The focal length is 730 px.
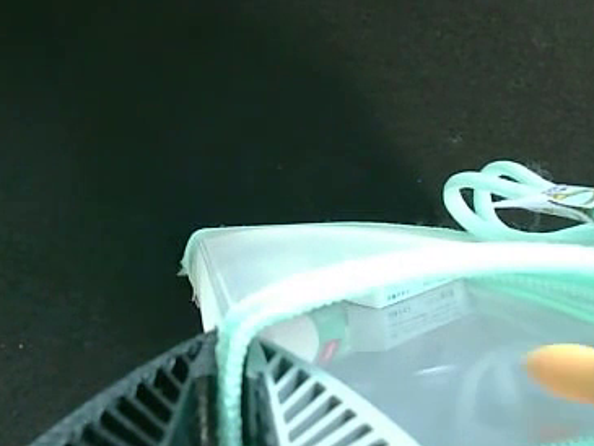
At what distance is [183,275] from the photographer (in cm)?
27.2

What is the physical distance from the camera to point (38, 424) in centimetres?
26.2

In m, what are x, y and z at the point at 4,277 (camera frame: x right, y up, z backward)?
(-0.107, -0.020, -0.268)

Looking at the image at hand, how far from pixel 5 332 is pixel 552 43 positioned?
0.235 m

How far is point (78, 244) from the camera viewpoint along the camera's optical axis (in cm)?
27.1

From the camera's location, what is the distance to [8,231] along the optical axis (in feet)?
0.885

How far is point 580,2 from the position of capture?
0.295 m

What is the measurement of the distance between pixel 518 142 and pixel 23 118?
18.7 cm

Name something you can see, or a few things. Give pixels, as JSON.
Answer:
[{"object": "pouch", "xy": [423, 344]}]

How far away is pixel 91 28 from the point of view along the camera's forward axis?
0.281m

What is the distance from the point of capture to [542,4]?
0.294 metres

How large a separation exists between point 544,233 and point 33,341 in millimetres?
194

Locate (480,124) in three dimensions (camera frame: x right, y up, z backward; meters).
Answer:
(0.071, 0.038, -0.286)

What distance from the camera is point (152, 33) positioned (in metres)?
0.282

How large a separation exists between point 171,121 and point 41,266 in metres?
0.072
